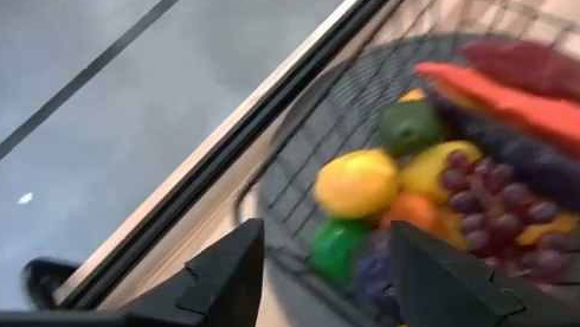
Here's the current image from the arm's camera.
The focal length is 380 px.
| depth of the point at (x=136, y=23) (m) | 1.75 |
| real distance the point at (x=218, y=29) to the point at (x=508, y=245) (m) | 1.60 |
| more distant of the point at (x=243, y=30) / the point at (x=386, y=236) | point at (x=243, y=30) |
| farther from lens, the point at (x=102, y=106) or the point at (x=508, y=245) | point at (x=102, y=106) |
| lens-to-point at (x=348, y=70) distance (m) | 0.41 |
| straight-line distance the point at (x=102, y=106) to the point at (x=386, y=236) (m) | 1.60 |
